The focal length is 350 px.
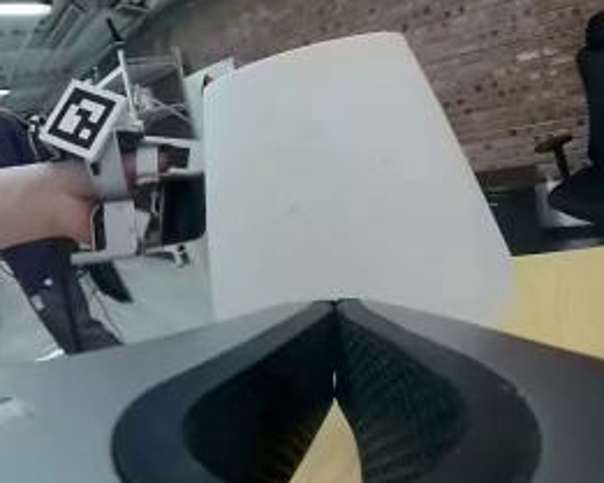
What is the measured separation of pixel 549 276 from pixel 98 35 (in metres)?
4.689

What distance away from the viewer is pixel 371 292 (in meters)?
0.174

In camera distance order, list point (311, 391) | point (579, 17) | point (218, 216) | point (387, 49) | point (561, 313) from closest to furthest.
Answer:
point (311, 391)
point (387, 49)
point (218, 216)
point (561, 313)
point (579, 17)

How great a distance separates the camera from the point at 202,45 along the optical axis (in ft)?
9.129

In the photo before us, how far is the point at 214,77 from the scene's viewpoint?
2036 millimetres

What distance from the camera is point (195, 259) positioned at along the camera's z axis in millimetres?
3092

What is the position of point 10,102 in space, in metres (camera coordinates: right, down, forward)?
(-4.457, -1.722, 4.221)

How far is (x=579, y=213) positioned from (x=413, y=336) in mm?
1431

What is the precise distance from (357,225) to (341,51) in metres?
0.089

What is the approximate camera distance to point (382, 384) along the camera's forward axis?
0.096 meters

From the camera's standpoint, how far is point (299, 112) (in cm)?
16.5

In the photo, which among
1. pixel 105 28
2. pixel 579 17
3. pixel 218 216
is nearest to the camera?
pixel 218 216

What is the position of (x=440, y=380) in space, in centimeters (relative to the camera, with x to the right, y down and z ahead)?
(3.1, 3.3, 8.0)

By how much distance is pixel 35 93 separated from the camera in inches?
171.15

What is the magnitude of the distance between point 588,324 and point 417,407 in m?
0.440

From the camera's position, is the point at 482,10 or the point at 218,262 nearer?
the point at 218,262

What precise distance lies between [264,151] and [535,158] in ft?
6.668

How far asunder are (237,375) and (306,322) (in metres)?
0.027

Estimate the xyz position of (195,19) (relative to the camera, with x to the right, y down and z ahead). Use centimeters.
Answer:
(-103.6, -195.6, 270.7)

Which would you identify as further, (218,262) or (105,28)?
(105,28)

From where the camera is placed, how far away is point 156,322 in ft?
8.205

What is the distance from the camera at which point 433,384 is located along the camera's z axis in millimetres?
81

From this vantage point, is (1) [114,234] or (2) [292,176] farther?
(1) [114,234]
